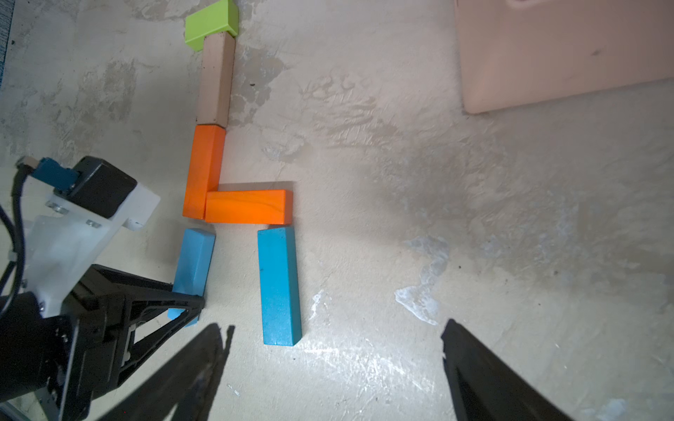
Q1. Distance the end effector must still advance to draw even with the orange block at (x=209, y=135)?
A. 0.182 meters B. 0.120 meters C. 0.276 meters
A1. A

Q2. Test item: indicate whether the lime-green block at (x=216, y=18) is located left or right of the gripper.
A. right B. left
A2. B

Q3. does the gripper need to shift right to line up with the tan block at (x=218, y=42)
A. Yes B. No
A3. B

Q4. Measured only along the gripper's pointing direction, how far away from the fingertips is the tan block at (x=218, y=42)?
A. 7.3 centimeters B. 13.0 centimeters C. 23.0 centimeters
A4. C

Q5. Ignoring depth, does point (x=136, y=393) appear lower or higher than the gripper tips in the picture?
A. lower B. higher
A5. A

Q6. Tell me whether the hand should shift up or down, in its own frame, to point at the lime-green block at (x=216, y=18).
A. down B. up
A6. B

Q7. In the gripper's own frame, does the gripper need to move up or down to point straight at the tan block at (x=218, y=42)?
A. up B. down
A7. A

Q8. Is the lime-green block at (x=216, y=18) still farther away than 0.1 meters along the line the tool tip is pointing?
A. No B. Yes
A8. B

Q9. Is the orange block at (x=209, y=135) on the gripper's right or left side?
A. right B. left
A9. B

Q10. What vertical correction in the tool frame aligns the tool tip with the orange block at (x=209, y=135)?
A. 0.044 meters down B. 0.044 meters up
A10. B

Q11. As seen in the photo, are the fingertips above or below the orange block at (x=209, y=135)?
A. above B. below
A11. B

